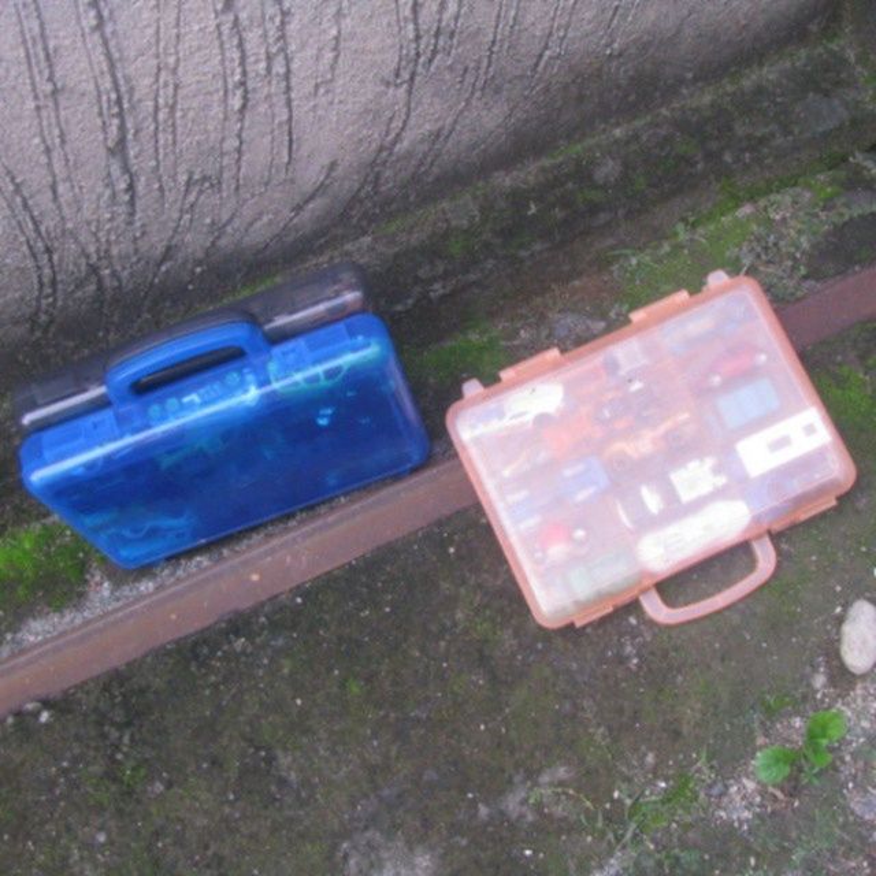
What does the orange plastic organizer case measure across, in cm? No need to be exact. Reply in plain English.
It measures about 23 centimeters.
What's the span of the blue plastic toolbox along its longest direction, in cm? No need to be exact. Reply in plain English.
Roughly 25 centimeters at its longest.
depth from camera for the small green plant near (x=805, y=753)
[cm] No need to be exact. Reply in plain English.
It's about 106 centimeters away.
